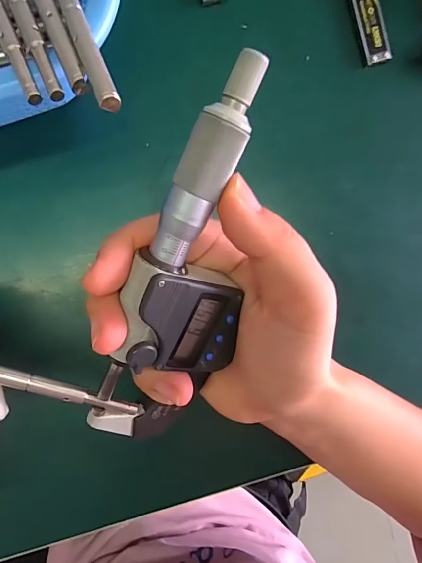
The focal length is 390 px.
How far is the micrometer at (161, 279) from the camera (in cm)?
15.1
